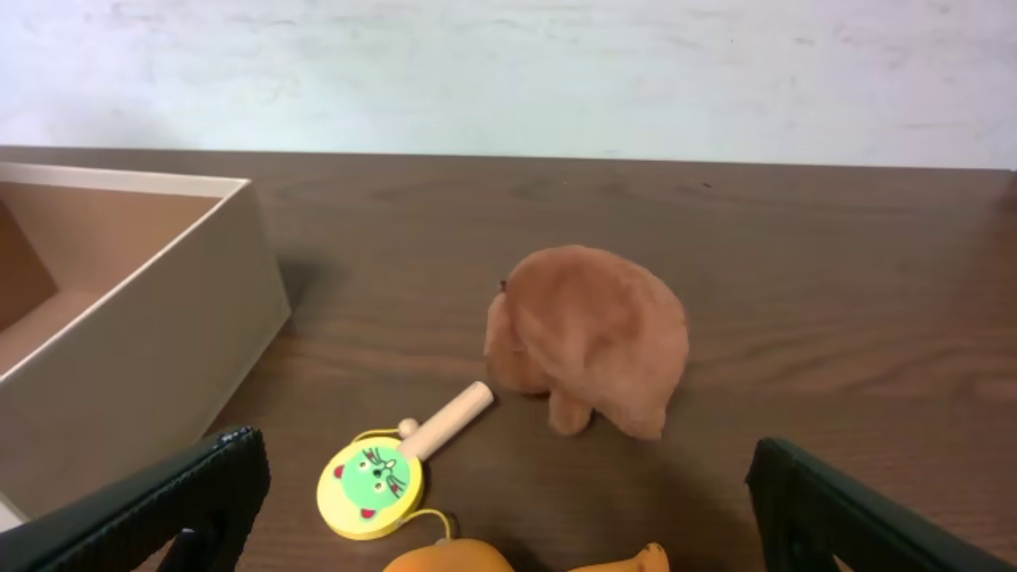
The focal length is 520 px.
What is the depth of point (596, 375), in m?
0.249
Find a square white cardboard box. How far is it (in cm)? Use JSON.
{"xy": [139, 277], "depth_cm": 22.6}
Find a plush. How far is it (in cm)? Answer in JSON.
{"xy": [588, 328], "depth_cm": 24.6}
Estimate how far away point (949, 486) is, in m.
0.251
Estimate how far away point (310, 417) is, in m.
0.287
